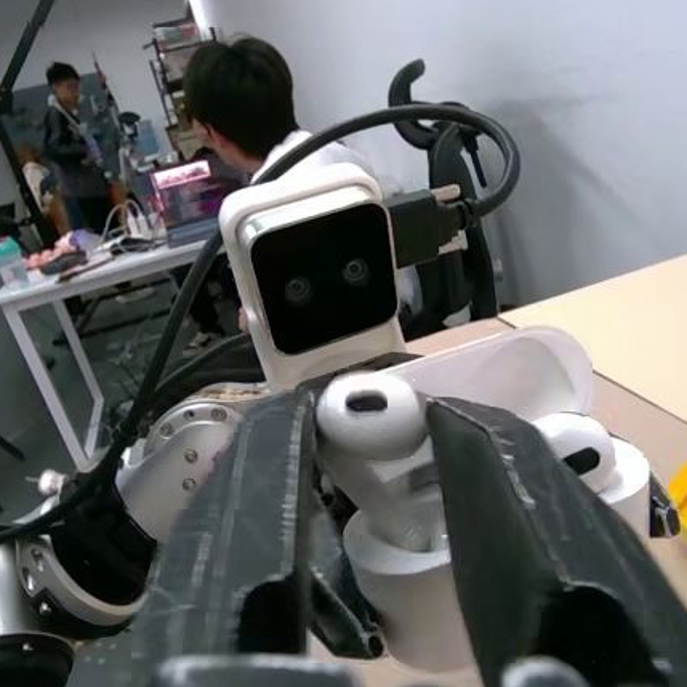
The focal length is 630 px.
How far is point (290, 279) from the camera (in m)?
0.176
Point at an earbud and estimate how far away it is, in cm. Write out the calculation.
Position in the image: (580, 441)
Endpoints: (552, 415), (614, 474)
Apparent size = sqrt((614 - 552)^2 + (474 - 415)^2) = 86 px
Actual size ≈ 1.5 cm
Distance from the camera = focal length * actual size / apparent size = 630 * 1.5 / 86 = 11.0 cm
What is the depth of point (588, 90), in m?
1.062
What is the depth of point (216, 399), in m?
0.252
